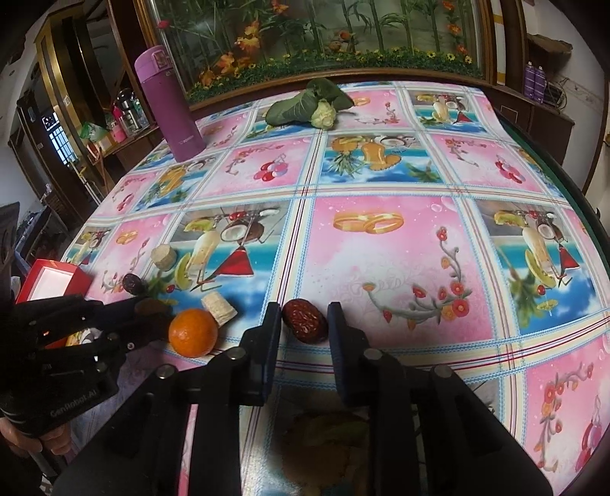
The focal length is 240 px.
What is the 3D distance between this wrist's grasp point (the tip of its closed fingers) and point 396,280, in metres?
0.06

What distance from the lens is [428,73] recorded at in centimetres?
74.2

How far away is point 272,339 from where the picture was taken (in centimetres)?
9.1

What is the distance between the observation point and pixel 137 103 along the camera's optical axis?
109.6 centimetres

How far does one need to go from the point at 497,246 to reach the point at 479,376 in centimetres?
10.0

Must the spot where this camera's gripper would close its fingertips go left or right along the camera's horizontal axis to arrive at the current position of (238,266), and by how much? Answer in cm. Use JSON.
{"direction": "left", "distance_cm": 4.9}

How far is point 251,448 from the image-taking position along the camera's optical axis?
0.09 metres

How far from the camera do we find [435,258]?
0.14 meters

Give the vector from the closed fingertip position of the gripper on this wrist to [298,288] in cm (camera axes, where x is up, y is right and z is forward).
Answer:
(1.3, -0.3, 2.0)

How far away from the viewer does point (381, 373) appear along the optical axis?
65 millimetres

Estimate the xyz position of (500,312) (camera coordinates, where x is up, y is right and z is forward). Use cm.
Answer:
(-3.8, 12.3, 10.4)

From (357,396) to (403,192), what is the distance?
0.575ft

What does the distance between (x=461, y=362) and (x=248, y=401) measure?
4.29 inches

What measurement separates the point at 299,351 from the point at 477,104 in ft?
1.59

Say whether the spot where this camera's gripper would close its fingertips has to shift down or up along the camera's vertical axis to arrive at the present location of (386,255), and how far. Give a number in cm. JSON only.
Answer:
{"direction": "up", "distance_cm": 3.4}

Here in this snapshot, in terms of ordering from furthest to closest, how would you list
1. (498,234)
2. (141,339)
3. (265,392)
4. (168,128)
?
(168,128)
(498,234)
(141,339)
(265,392)

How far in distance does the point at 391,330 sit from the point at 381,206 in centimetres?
10.4

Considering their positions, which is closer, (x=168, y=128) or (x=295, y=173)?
(x=295, y=173)

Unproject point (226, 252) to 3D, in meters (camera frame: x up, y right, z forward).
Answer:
(-0.001, -0.061, 0.183)

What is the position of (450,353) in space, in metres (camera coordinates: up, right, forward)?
(-0.055, 0.080, 0.100)

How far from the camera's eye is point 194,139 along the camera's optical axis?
0.35 metres

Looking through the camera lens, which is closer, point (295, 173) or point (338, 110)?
point (295, 173)

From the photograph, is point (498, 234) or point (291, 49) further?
point (291, 49)

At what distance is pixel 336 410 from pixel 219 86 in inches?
56.38

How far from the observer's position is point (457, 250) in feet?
0.46

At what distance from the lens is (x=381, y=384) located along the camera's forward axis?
0.06 metres

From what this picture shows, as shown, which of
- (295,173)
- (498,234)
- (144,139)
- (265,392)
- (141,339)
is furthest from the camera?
(144,139)
